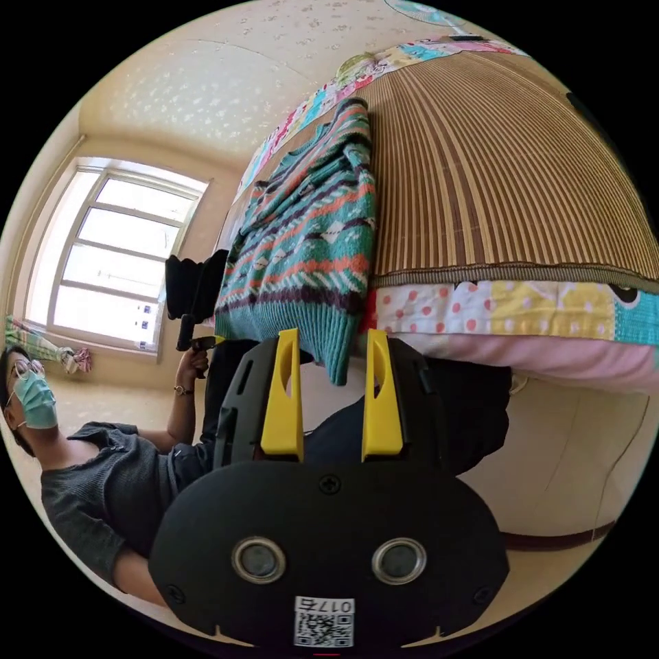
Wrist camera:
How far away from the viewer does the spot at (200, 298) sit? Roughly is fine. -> It's about 0.65 m away.
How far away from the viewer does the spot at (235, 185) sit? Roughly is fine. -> It's about 1.41 m away.
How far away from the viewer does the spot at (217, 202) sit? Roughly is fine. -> It's about 1.37 m away.
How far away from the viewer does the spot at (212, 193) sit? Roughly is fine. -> It's about 1.31 m away.
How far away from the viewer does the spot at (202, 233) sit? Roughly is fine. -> It's about 1.36 m away.
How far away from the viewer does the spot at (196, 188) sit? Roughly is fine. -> It's about 1.27 m away.
